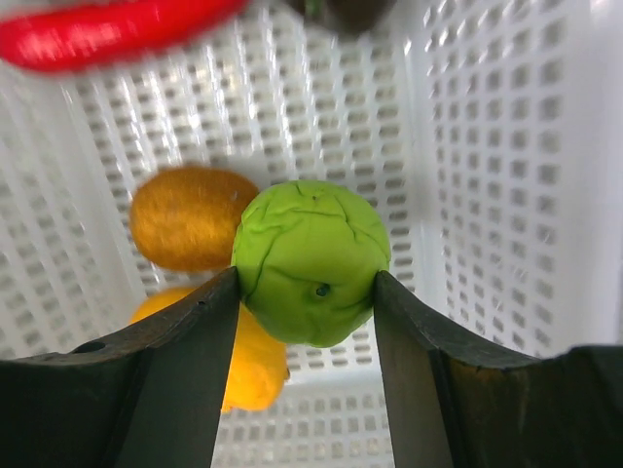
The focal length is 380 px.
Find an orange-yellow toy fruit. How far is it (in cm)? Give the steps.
Pixel: (187, 210)
Edges: (166, 267), (206, 168)
Size in pixels = √((206 - 166)² + (267 - 168)²) = 107 px
Real size ≈ 5.4 cm
Distance from the camera = focal length × real size / size in pixels = 380 × 5.4 / 107 = 19.2 cm
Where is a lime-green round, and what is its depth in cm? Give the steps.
Pixel: (312, 243)
Edges: (280, 339), (335, 185)
Size in pixels = √((335 - 280)² + (339 - 185)²) = 164 px
Real size ≈ 6.2 cm
Distance from the camera = focal length × real size / size in pixels = 380 × 6.2 / 164 = 14.4 cm
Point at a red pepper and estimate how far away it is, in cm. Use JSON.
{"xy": [65, 39], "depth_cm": 16.8}
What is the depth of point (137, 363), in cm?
6.8
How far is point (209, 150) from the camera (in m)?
0.212
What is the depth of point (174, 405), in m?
0.083
